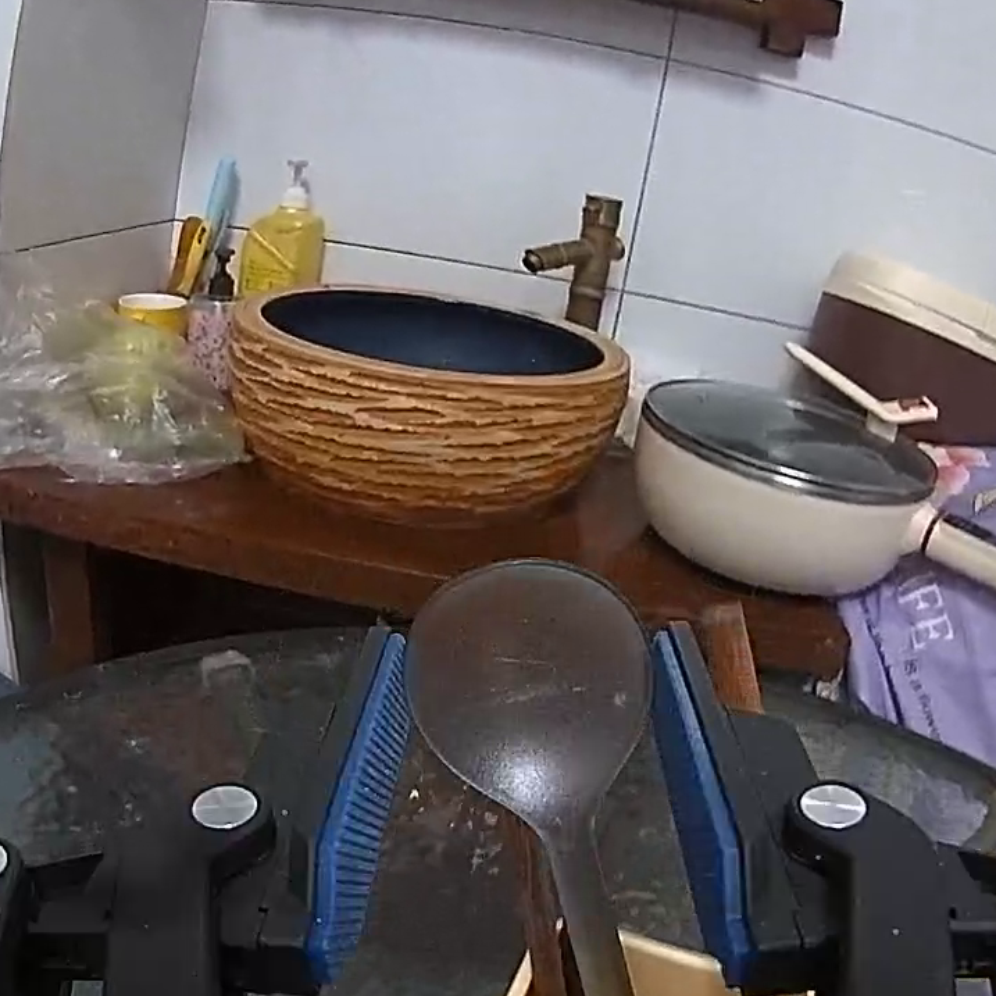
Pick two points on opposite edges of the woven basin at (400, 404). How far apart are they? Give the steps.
Physical span ~ 33.4 cm
Opposite edges: (233, 381), (610, 435)
Span in the image = sqrt((610 - 233)**2 + (435 - 381)**2) = 381 px
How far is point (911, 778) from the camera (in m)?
0.487
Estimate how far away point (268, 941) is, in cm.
6.4
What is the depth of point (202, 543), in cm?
64.9
